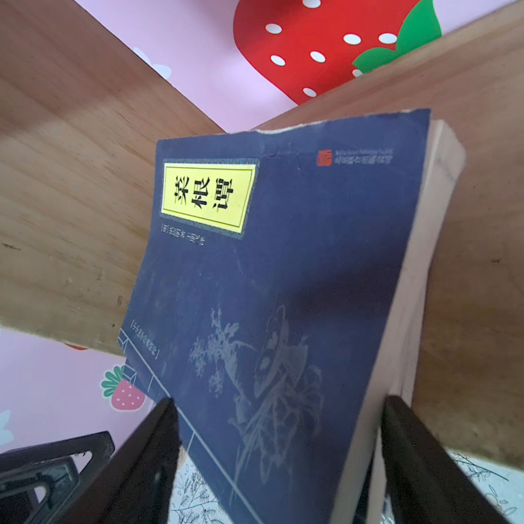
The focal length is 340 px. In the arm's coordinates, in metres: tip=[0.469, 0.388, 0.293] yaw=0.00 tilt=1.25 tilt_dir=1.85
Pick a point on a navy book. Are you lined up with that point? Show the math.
Navy book: at (253, 330)
Where the gripper would land if lowered straight down: (306, 426)
Offset right in the image ≈ -0.022 m
Offset up in the image ≈ 0.034 m
Image right, in the arm's axes = (cos(yaw), sin(yaw)) = (cos(0.00), sin(0.00)) = (1.000, 0.000)
Image up, in the arm's axes = (-sin(yaw), cos(yaw)) = (0.000, 1.000)
Move = offset right × image right + offset up × image up = -0.022 × (1.000, 0.000) + 0.034 × (0.000, 1.000) = (-0.022, 0.034) m
New position = tip + move = (0.469, 0.388) + (-0.022, 0.034) = (0.447, 0.422) m
Length of the move = √((-0.022)² + 0.034²) = 0.040 m
Lined up (within 0.02 m)? 0.040 ≥ 0.02, so no
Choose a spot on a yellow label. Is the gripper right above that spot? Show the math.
Yellow label: at (207, 191)
Where the gripper would land if lowered straight down: (306, 426)
Offset right in the image ≈ -0.045 m
Offset up in the image ≈ 0.108 m
Image right, in the arm's axes = (cos(yaw), sin(yaw)) = (cos(0.00), sin(0.00)) = (1.000, 0.000)
Image up, in the arm's axes = (-sin(yaw), cos(yaw)) = (0.000, 1.000)
Move = offset right × image right + offset up × image up = -0.045 × (1.000, 0.000) + 0.108 × (0.000, 1.000) = (-0.045, 0.108) m
New position = tip + move = (0.469, 0.388) + (-0.045, 0.108) = (0.424, 0.496) m
Length of the move = √((-0.045)² + 0.108²) = 0.117 m
Lined up (within 0.02 m)? 0.117 ≥ 0.02, so no
